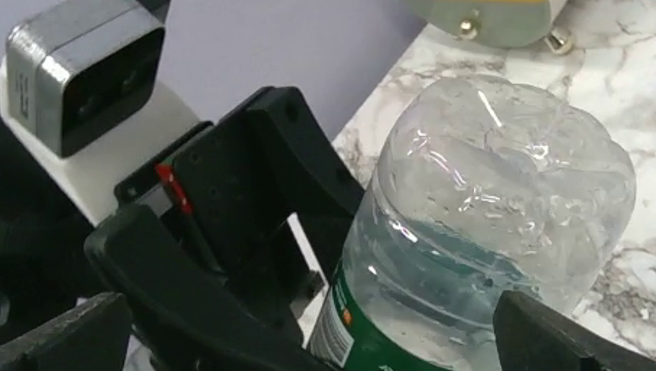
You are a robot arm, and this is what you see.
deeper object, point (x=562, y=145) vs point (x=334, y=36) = point (x=334, y=36)
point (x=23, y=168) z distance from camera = 247 mm
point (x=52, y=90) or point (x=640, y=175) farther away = point (x=640, y=175)
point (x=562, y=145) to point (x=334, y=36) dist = 683 mm
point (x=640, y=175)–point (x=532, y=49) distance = 213 mm
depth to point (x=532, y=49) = 671 mm
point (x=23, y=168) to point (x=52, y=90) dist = 86 mm
